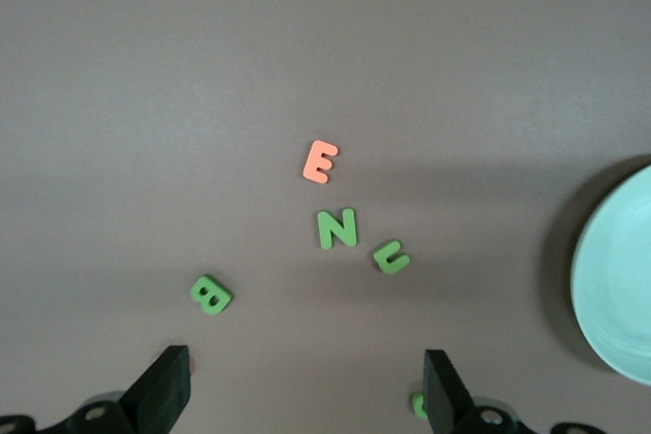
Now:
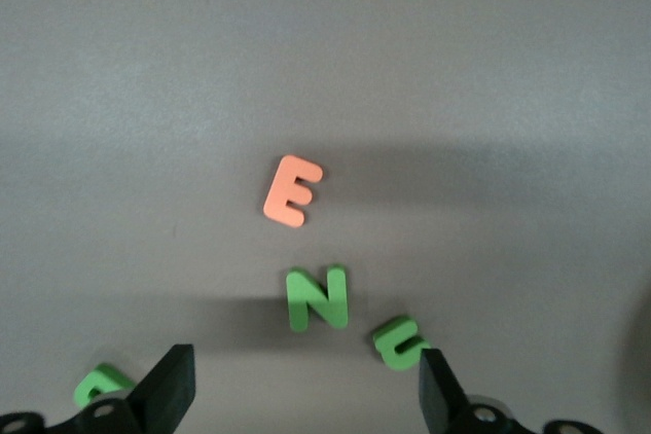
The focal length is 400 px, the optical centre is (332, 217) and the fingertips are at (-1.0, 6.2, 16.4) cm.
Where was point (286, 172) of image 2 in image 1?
[316, 150]
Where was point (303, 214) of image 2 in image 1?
[327, 176]
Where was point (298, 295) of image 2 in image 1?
[325, 226]
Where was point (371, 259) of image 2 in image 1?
[370, 203]
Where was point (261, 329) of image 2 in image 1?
[302, 248]
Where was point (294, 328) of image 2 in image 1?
[323, 246]
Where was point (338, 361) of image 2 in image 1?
[351, 269]
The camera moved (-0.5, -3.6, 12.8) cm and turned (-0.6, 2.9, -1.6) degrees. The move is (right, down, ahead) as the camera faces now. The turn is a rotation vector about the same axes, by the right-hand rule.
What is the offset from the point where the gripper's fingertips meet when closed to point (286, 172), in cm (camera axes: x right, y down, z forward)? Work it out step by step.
In image 1: (316, 150)
Lens distortion: small
Corrected for the turn = (316, 150) rotated by (0.6, -2.9, 1.6) degrees = (298, 145)
Disparity in y = 145 − 172 = -27 px
Pixels from centre = 145 − 217 = -72 px
Depth = (focal length × move down − pixels from centre × move ahead) / disparity = (400 × (-3.6) − (-72) × 12.8) / (-27) = (-1440 − (-921.6)) / (-27) = -518.4 / (-27) = 19.2 cm
Right of the camera = (x − centre x) × depth / focal length = (286 − 332) × 19.2 / 400 = -2.2 cm
Down from the camera = (y − centre y) × depth / focal length = (172 − 217) × 19.2 / 400 = -2.2 cm
From the fingertips = (right, down, depth) − fingertips = (-2.2, -2.2, 19.2) − (-1.0, 6.2, 16.4) = (-1.2, -8.4, 2.8) cm
If I closed now, would that point be between the fingertips? no
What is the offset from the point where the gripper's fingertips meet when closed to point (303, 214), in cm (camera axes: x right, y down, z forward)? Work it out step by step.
In image 1: (327, 176)
Lens distortion: small
Corrected for the turn = (327, 176) rotated by (0.6, -2.9, 1.6) degrees = (308, 171)
Disparity in y = 171 − 214 = -43 px
Pixels from centre = 171 − 217 = -46 px
Depth = (focal length × move down − pixels from centre × move ahead) / disparity = (400 × (-3.6) − (-46) × 12.8) / (-43) = (-1440 − (-588.8)) / (-43) = -851.2 / (-43) = 19.8 cm
Right of the camera = (x − centre x) × depth / focal length = (303 − 332) × 19.8 / 400 = -1.4 cm
Down from the camera = (y − centre y) × depth / focal length = (214 − 217) × 19.8 / 400 = -0.1 cm
From the fingertips = (right, down, depth) − fingertips = (-1.4, -0.1, 19.8) − (-1.0, 6.2, 16.4) = (-0.4, -6.3, 3.4) cm
If I closed now, would that point be between the fingertips? no
